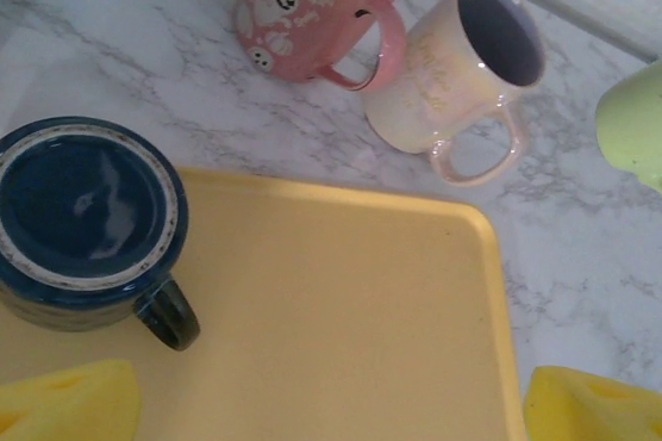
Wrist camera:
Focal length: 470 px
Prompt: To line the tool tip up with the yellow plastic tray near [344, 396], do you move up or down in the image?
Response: down

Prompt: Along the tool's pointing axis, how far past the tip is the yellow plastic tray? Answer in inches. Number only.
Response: 6.1

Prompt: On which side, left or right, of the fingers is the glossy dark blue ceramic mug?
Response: left

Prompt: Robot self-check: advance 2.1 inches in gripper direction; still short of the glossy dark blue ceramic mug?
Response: Yes.

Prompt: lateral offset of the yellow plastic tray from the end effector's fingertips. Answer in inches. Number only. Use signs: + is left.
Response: -0.3

